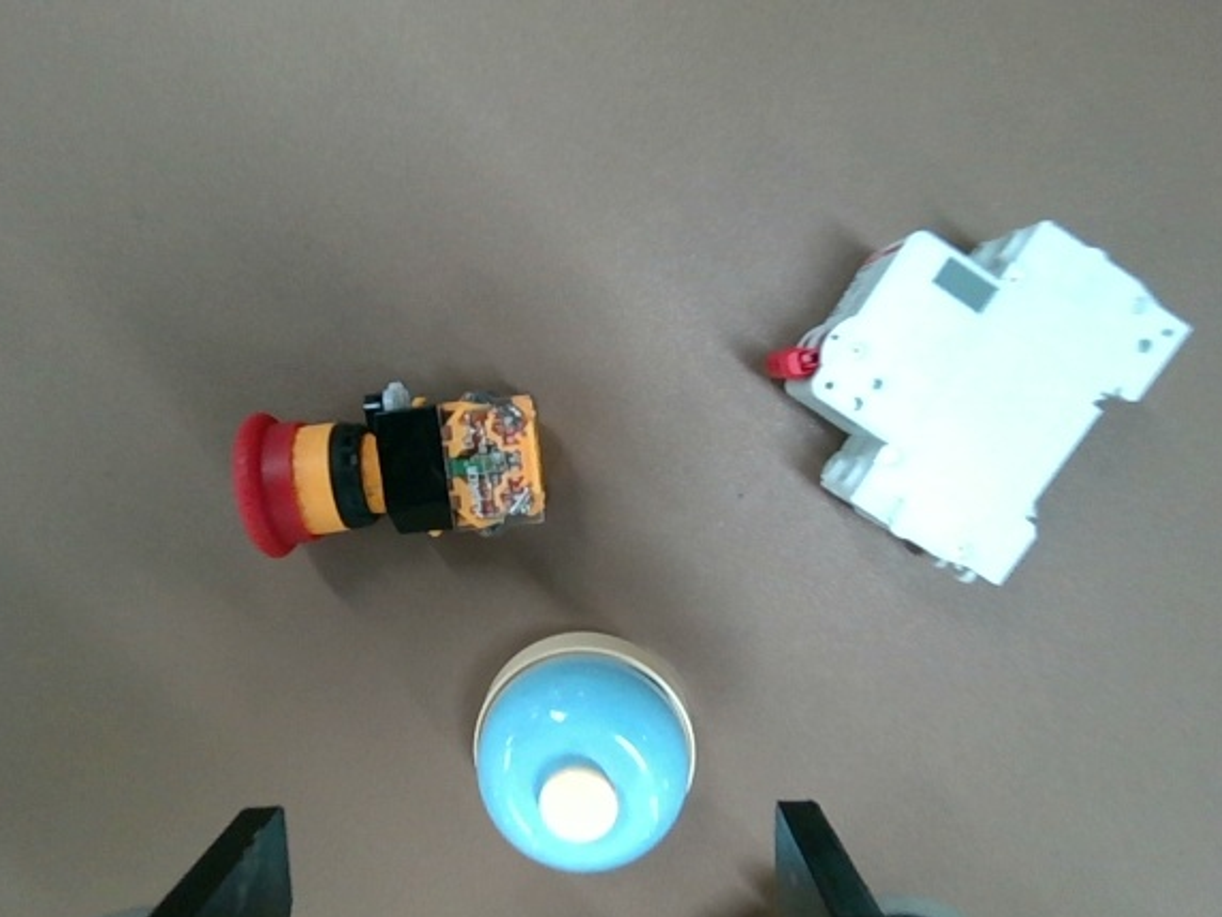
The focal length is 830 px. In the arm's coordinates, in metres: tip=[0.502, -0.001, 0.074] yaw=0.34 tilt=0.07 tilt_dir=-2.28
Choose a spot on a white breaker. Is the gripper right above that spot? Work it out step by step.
White breaker: pixel (968, 368)
Spot straight below the gripper: (552, 722)
Error right in the image ≈ 0.099 m
Error up in the image ≈ 0.087 m
Image right, in the arm's axes = (cos(yaw), sin(yaw)) = (cos(0.34), sin(0.34)) = (0.943, 0.333)
Image up, in the arm's axes = (-sin(yaw), cos(yaw)) = (-0.333, 0.943)
Move = error right · image right + error up · image up = 0.099 · (0.943, 0.333) + 0.087 · (-0.333, 0.943) = (0.064, 0.115) m
Target = tip + move = (0.502, -0.001) + (0.064, 0.115) = (0.566, 0.114) m
Length of the move = √(0.064² + 0.115²) = 0.132 m
Lined up (within 0.02 m)? 0.132 ≥ 0.02, so no
